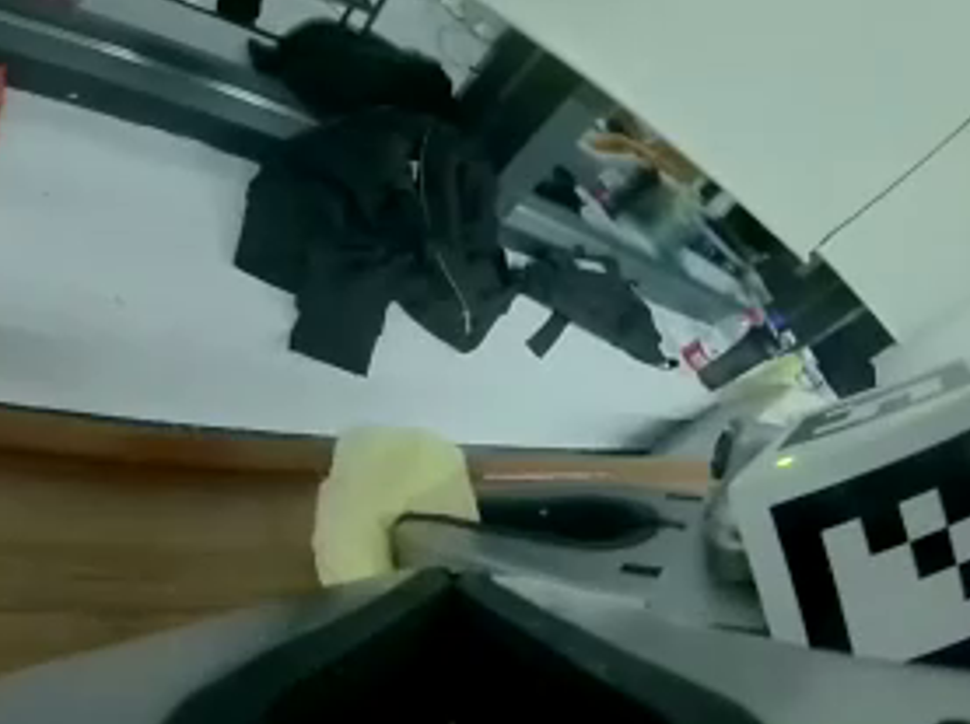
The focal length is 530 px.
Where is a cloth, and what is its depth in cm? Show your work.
Pixel: (386, 491)
Opposite edges: (316, 507), (477, 507)
Size in pixels = 477 - 316 = 161 px
Actual size: about 5.9 cm
Distance = focal length * actual size / size in pixels = 530 * 5.9 / 161 = 19.4 cm
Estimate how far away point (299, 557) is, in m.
0.17
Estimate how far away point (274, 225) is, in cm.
61.8
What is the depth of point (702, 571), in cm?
12.0
